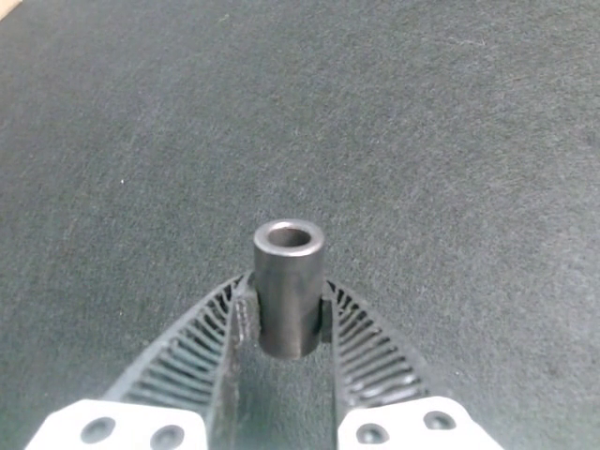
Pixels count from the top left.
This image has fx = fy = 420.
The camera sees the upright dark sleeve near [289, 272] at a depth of 11 centimeters.
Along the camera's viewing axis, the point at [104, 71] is 28 centimeters out.
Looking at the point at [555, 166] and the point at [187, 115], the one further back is the point at [187, 115].
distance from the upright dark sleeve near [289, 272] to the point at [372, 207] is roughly 10 centimeters
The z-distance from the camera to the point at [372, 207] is 20 centimeters.
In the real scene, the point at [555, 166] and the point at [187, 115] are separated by 20 centimeters, point to point.
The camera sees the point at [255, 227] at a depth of 21 centimeters.
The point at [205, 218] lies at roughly 22 centimeters from the camera.
